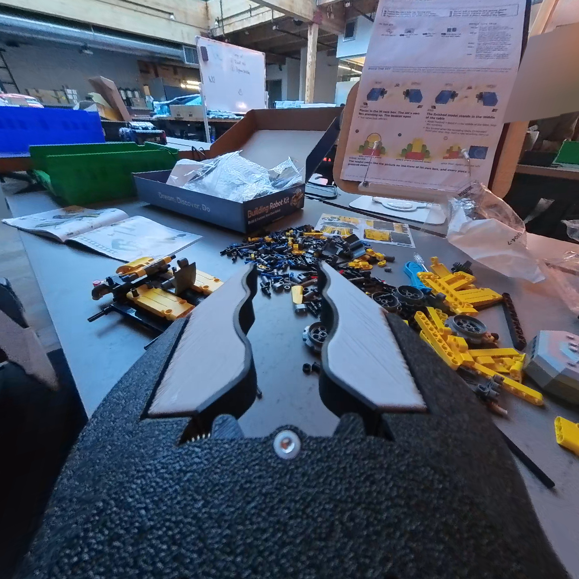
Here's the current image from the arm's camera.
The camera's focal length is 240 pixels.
Depth to pixel [324, 353], please. [cm] Roughly is fine. I'd estimate 8 cm.
Of pixel [406, 209] and pixel [23, 427], which one is farther from the camera? Pixel [406, 209], I'd say.
Camera distance of pixel [213, 179]? [cm] Roughly is fine. Around 51 cm.
Tell me the distance from the viewpoint to pixel [366, 303]. [cm] Roughly is fine. 10 cm or so.
For this image, determine the depth of pixel [206, 52]. [cm] Roughly is fine. It's 249 cm away.
Between pixel [213, 179] and pixel [406, 209], how far is it? [cm] Roughly is fine. Approximately 46 cm.
Tell me the distance between pixel [23, 427] and pixel [324, 353]. [cm] Roughly is fine. They're about 36 cm apart.
What distance separates pixel [386, 280] from the camera? [cm] Roughly is fine. 35 cm from the camera.
